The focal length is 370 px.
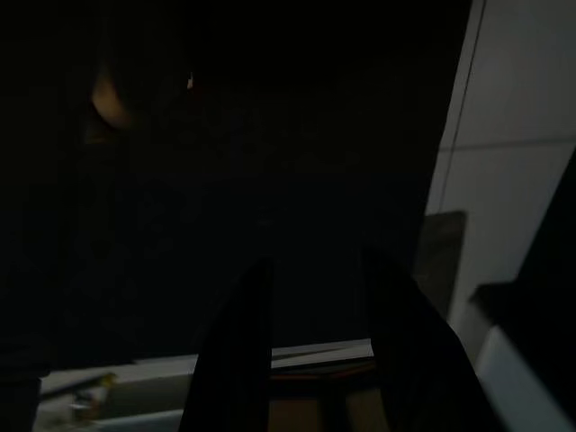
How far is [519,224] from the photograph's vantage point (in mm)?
870

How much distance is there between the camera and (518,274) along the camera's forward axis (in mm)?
940

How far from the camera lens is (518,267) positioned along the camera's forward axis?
3.058 feet

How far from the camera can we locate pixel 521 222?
2.849 feet

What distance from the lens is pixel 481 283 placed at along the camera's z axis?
92.9 centimetres
